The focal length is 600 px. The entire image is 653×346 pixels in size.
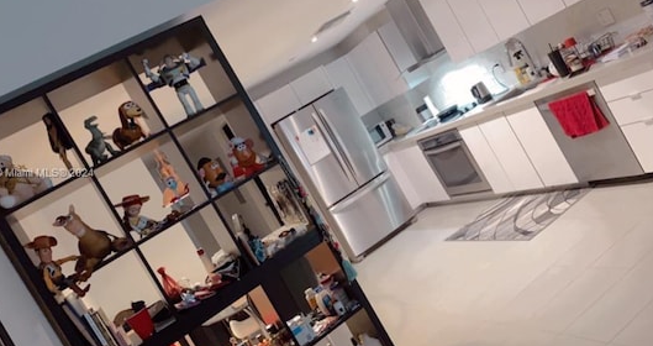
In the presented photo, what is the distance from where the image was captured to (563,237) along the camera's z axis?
4.24 meters

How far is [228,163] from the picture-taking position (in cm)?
303

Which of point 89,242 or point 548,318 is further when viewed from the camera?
point 548,318

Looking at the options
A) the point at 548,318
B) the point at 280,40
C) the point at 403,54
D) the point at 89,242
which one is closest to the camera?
the point at 89,242

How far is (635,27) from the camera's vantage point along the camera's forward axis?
429 cm

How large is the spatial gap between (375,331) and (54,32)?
2074 millimetres

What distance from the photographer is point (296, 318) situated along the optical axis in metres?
3.00

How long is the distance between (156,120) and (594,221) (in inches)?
122

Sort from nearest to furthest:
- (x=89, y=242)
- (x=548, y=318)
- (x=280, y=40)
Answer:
(x=89, y=242) < (x=548, y=318) < (x=280, y=40)

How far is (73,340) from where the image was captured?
2.50 m

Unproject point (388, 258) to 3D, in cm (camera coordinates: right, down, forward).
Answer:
(63, 87, 607)

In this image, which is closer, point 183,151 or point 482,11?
point 183,151

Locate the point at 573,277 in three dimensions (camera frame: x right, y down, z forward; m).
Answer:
(1.51, 0.64, 3.66)

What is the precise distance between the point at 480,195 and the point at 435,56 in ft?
4.92

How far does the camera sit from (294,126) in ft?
21.2

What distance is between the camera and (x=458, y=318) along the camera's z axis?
4008 mm

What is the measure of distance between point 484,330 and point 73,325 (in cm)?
236

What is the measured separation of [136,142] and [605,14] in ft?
11.6

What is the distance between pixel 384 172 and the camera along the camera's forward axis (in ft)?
22.1

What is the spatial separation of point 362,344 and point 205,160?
1225 mm

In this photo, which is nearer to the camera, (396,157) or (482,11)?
(482,11)

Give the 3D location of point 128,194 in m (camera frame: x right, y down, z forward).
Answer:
(-1.03, 0.11, 3.11)

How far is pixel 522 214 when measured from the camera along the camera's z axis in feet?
16.8
